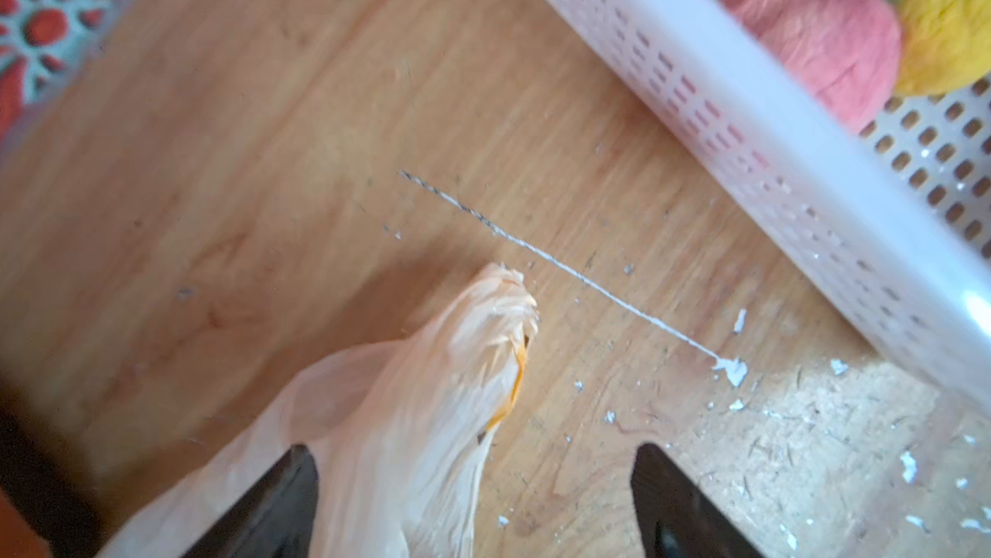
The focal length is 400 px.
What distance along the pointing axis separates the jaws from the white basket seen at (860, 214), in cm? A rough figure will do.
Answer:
2 cm
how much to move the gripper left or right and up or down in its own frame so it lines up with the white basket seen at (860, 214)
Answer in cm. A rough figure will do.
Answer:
Right: 9 cm; up: 5 cm
